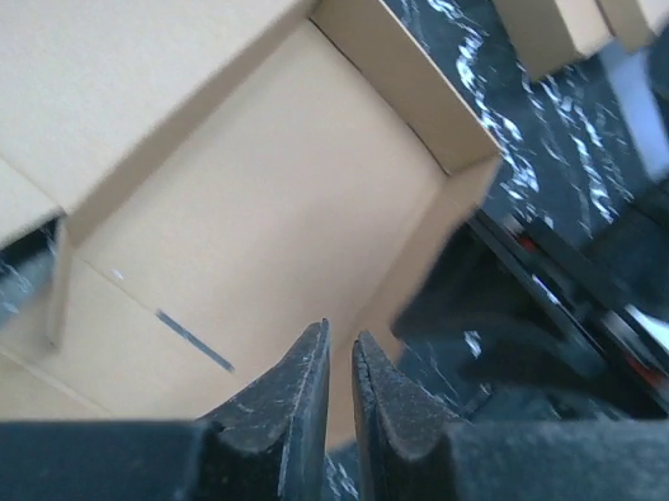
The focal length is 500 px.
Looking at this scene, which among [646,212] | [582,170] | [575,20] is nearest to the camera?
[646,212]

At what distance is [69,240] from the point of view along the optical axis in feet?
0.870

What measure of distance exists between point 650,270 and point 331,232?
0.717ft

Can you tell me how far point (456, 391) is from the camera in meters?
0.418

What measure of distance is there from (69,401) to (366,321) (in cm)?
20.5

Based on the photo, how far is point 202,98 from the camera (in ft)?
0.984

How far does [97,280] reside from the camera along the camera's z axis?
11.56 inches

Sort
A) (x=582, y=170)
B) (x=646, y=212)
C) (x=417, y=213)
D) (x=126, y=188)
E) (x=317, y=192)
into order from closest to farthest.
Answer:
(x=646, y=212), (x=126, y=188), (x=317, y=192), (x=417, y=213), (x=582, y=170)

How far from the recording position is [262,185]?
35.6cm

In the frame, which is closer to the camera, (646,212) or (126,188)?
(646,212)

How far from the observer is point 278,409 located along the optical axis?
0.271ft

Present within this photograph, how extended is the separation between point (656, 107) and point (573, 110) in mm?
433

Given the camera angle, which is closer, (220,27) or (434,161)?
(220,27)

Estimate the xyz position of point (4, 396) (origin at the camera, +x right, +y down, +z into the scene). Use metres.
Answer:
(-0.176, 0.078, 0.262)

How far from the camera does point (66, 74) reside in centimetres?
24.8

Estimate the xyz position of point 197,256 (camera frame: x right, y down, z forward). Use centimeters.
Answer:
(-8.9, 0.4, 32.5)

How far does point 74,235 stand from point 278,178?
0.472 ft

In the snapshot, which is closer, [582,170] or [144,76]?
[144,76]

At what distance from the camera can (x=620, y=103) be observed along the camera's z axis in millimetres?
625

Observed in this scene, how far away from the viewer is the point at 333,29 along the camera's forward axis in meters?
0.401

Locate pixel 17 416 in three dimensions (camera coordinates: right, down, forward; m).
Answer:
(-0.170, 0.089, 0.263)

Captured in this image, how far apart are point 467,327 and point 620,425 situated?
8.33 inches

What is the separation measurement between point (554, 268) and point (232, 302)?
0.658 feet
